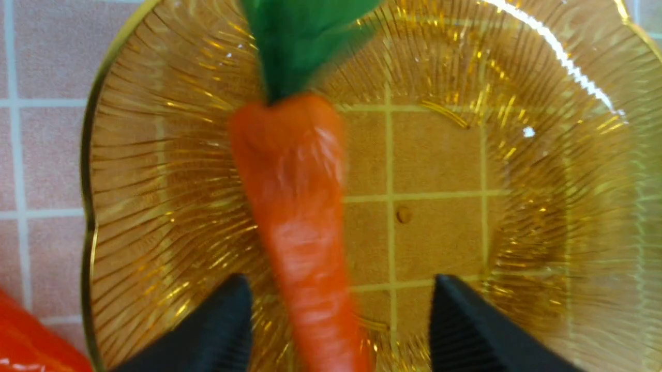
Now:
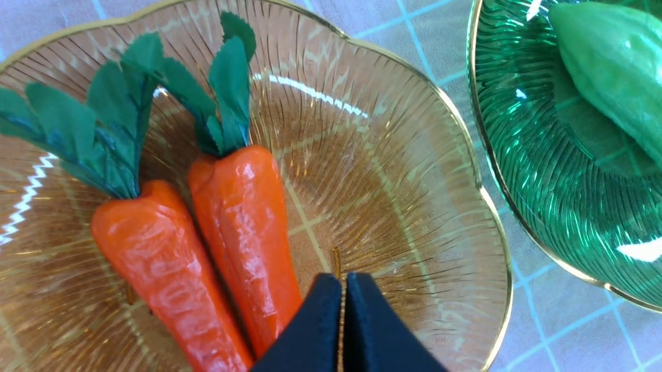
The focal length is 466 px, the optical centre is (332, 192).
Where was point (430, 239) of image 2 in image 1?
[592, 258]
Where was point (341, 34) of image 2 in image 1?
[627, 17]
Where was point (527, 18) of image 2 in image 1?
out of view
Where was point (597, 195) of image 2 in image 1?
out of view
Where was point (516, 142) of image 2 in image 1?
out of view
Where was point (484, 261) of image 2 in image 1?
[643, 299]
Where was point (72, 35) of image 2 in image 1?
out of view
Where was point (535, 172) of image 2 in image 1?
out of view
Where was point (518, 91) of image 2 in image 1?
out of view
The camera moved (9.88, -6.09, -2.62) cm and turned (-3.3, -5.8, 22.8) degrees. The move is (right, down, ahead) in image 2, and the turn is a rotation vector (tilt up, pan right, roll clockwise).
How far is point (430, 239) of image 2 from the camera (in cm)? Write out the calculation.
Match in image 1: (592, 258)
Lens distortion: small
Without the rotation = (592, 258) rotated by (3.3, 5.8, -22.8) degrees = (657, 113)
Shift in x = 657 - 430 = 227 px
Pixels from centre = 657 - 332 = 325 px
Depth = (focal length * move right - pixels from centre * move ahead) / shift = (466 * 9.88 - 325 * (-2.62)) / 227 = (4604.08 - (-851.5)) / 227 = 5455.58 / 227 = 24.0 cm
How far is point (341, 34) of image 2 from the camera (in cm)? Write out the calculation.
Match in image 1: (627, 17)
Lens distortion: small
Without the rotation = (627, 17) rotated by (3.3, 5.8, -22.8) degrees = (599, -148)
Shift in x = 599 - 341 = 258 px
Pixels from centre = 599 - 332 = 267 px
Depth = (focal length * move right - pixels from centre * move ahead) / shift = (466 * 9.88 - 267 * (-2.62)) / 258 = (4604.08 - (-699.54)) / 258 = 5303.62 / 258 = 20.6 cm
